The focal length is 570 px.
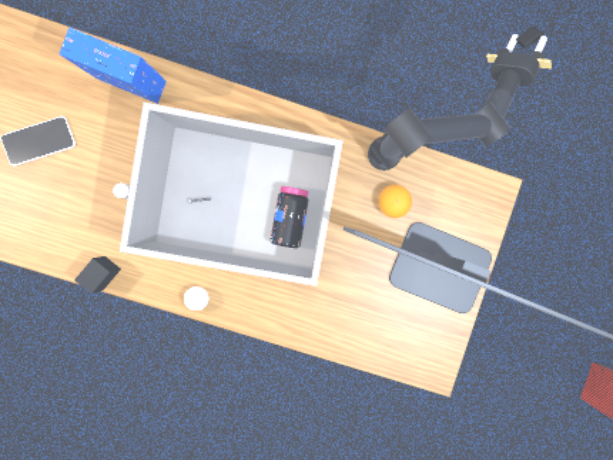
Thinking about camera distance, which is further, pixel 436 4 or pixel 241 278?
pixel 436 4

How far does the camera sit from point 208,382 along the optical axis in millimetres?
2196

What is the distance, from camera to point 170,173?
1.381 m

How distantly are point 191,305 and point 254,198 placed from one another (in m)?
0.290

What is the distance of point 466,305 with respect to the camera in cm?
137.6

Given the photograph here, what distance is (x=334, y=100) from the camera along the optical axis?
2171 mm

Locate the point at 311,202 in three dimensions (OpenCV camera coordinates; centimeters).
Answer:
(1.3, -6.5, 138.0)

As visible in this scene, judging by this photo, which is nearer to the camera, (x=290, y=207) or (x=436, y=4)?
(x=290, y=207)

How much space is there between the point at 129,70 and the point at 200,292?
1.647 ft

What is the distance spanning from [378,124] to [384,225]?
88.2 centimetres

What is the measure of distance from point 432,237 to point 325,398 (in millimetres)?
1064

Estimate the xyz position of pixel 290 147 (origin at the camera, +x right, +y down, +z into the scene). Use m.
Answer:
(-0.037, -0.191, 1.340)

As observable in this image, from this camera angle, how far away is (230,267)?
1.167 m

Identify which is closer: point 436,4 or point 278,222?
point 278,222

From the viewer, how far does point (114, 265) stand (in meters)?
1.377

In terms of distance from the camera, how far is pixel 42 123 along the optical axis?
4.514 feet

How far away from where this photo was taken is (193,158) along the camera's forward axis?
1380 millimetres

